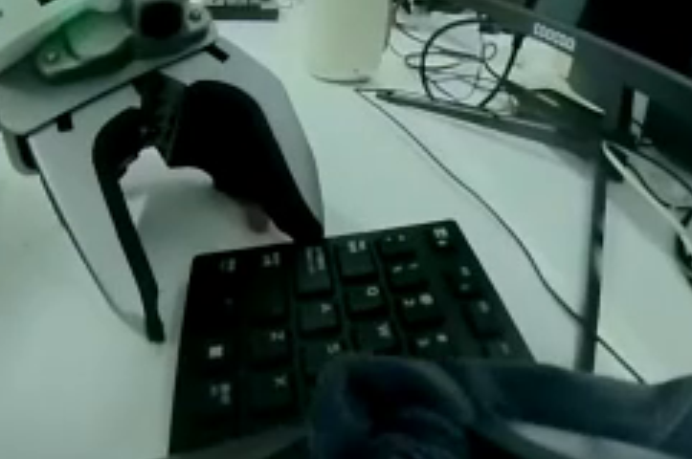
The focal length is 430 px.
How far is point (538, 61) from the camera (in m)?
0.572
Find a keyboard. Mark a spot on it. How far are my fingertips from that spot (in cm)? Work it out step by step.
Where the fingertips would meet: pixel (383, 412), depth ≈ 10.7 cm
Keyboard: pixel (271, 316), depth ≈ 15.7 cm
Ahead = object depth − fingertip depth = 15.7 − 10.7 = 5.0 cm
Right of the fingertips ≈ -4.6 cm
Down from the fingertips ≈ -1.2 cm
Straight-line distance = √(ahead² + right² + down²) = √(5.0² + (-4.6)² + (-1.2)²) = 6.9 cm
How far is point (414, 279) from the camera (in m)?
0.176
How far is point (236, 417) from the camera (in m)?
0.124
